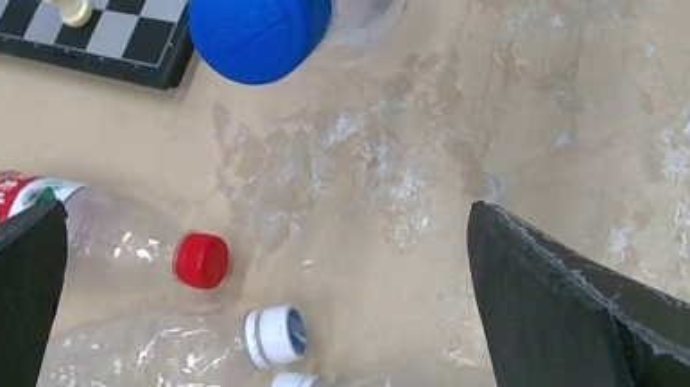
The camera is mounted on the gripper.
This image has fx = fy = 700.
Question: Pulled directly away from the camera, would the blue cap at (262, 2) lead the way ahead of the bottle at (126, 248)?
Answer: no

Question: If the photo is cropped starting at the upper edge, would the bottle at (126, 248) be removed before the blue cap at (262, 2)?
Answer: no

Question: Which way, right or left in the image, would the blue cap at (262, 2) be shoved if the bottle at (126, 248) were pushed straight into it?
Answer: right

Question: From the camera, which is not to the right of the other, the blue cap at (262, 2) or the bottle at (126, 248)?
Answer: the bottle

